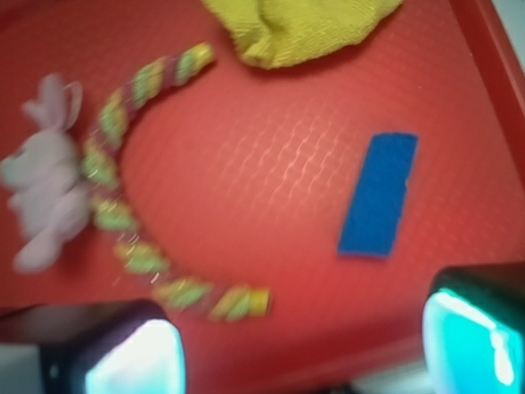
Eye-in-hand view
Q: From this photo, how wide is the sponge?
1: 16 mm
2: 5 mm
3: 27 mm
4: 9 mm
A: 3
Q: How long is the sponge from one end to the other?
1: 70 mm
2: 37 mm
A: 1
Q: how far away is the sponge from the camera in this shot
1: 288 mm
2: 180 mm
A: 2
